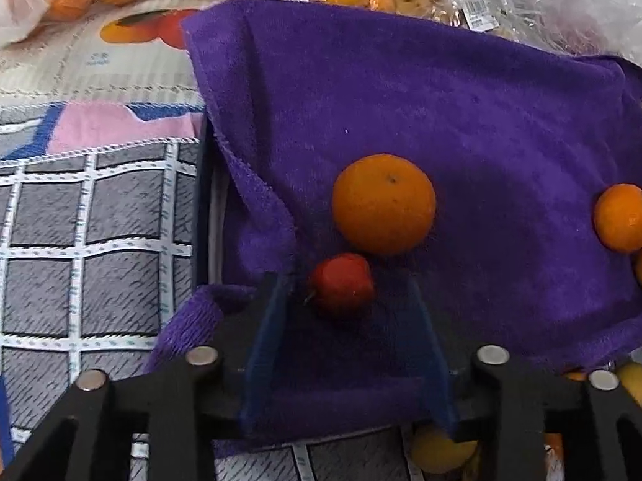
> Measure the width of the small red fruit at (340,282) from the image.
~2.2 centimetres
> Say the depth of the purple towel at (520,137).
~23.0 centimetres
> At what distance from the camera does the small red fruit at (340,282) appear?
~12.9 centimetres
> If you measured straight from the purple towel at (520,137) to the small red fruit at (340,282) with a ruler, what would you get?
~16.7 centimetres
